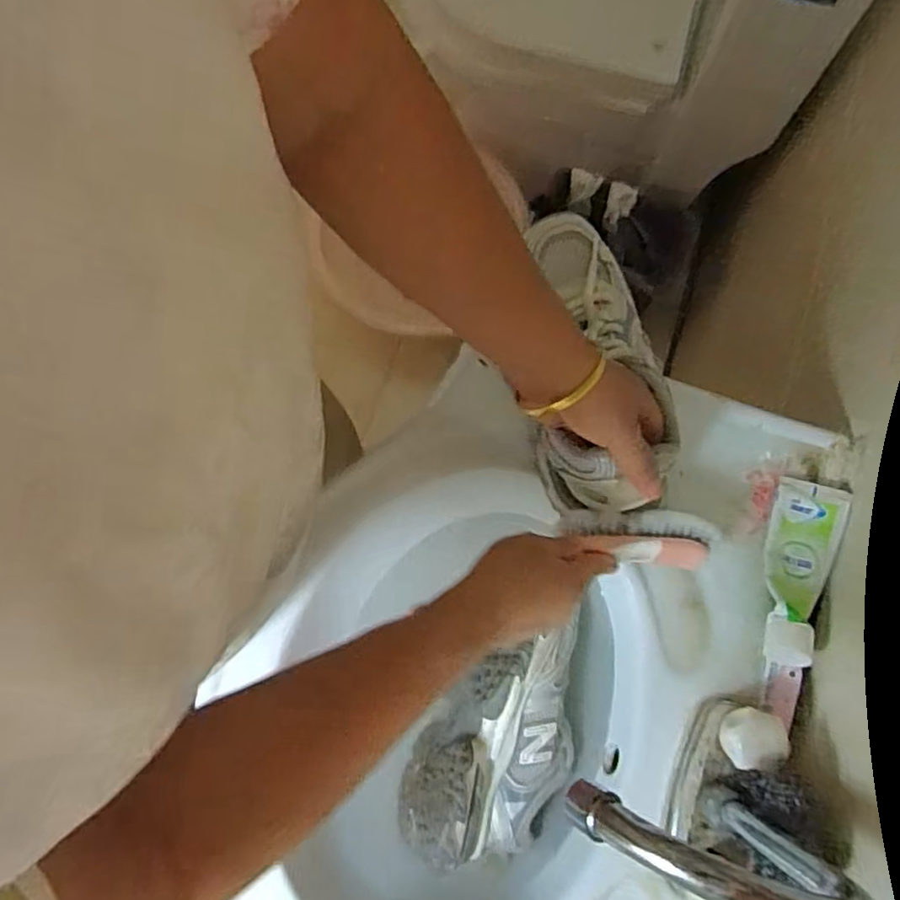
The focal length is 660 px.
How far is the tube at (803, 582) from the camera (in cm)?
51.3
